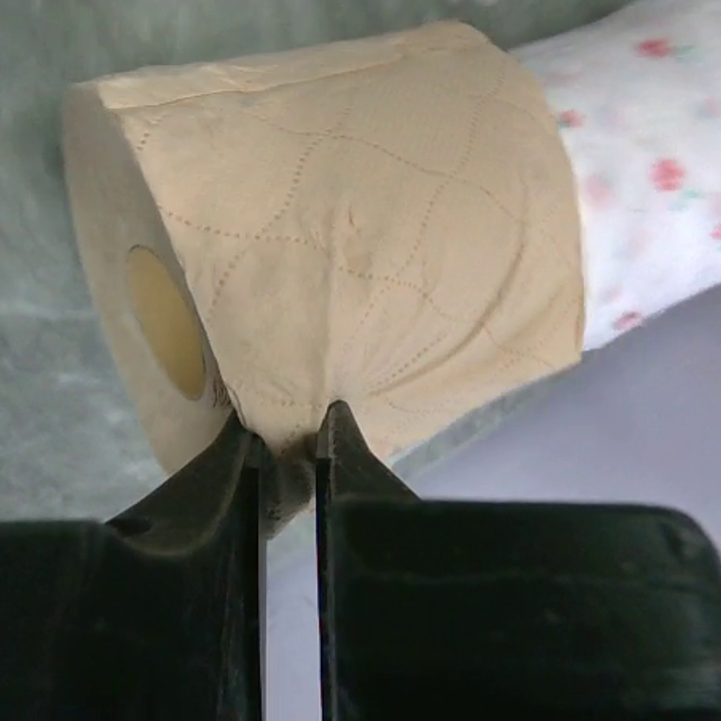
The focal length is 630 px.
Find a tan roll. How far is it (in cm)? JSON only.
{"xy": [321, 225], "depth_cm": 12.8}
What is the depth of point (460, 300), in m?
0.14
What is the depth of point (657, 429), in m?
0.45
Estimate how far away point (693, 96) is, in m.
0.19
